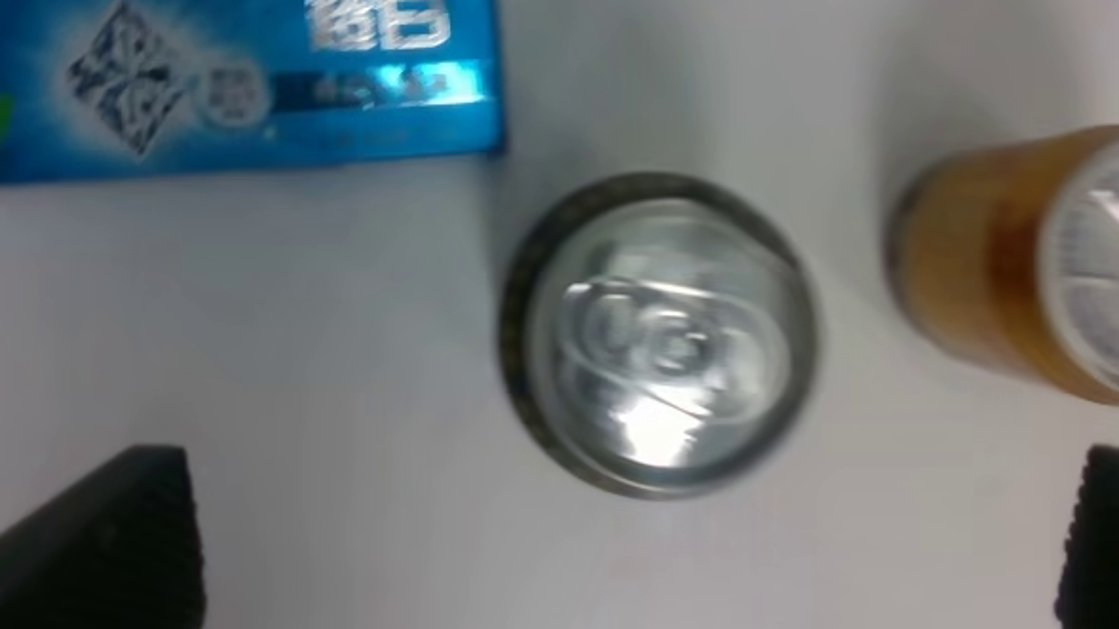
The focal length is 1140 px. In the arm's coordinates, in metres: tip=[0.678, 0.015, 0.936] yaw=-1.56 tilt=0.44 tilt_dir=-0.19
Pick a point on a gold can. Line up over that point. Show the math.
Gold can: pixel (1064, 263)
Spot straight below the gripper: (579, 430)
Error right in the picture ≈ 0.100 m
Error up in the picture ≈ 0.031 m
Picture right, in the arm's axes = (cos(yaw), sin(yaw)) = (cos(-1.56), sin(-1.56)) = (0.011, -1.000)
Picture up, in the arm's axes = (-sin(yaw), cos(yaw)) = (1.000, 0.011)
Move = error right · picture right + error up · picture up = 0.100 · (0.011, -1.000) + 0.031 · (1.000, 0.011) = (0.032, -0.100) m
New position = tip + move = (0.678, 0.015) + (0.032, -0.100) = (0.710, -0.085) m
Length of the move = √(0.032² + (-0.100)²) = 0.105 m
Lined up already (within 0.02 m)? 0.105 ≥ 0.02, so no
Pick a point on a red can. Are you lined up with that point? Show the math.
Red can: pixel (660, 337)
Spot straight below the gripper: (579, 430)
Error right in the picture ≈ 0.015 m
Error up in the picture ≈ 0.017 m
Picture right, in the arm's axes = (cos(yaw), sin(yaw)) = (cos(-1.56), sin(-1.56)) = (0.011, -1.000)
Picture up, in the arm's axes = (-sin(yaw), cos(yaw)) = (1.000, 0.011)
Move = error right · picture right + error up · picture up = 0.015 · (0.011, -1.000) + 0.017 · (1.000, 0.011) = (0.017, -0.015) m
New position = tip + move = (0.678, 0.015) + (0.017, -0.015) = (0.695, 0.000) m
Length of the move = √(0.017² + (-0.015)²) = 0.023 m
Lined up (within 0.02 m)? 0.023 ≥ 0.02, so no
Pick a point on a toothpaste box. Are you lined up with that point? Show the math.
Toothpaste box: pixel (249, 52)
Spot straight below the gripper: (579, 430)
Error right in the picture ≈ -0.072 m
Error up in the picture ≈ 0.082 m
Picture right, in the arm's axes = (cos(yaw), sin(yaw)) = (cos(-1.56), sin(-1.56)) = (0.011, -1.000)
Picture up, in the arm's axes = (-sin(yaw), cos(yaw)) = (1.000, 0.011)
Move = error right · picture right + error up · picture up = -0.072 · (0.011, -1.000) + 0.082 · (1.000, 0.011) = (0.081, 0.073) m
New position = tip + move = (0.678, 0.015) + (0.081, 0.073) = (0.759, 0.088) m
Length of the move = √(0.081² + 0.073²) = 0.109 m
Lined up (within 0.02 m)? 0.109 ≥ 0.02, so no
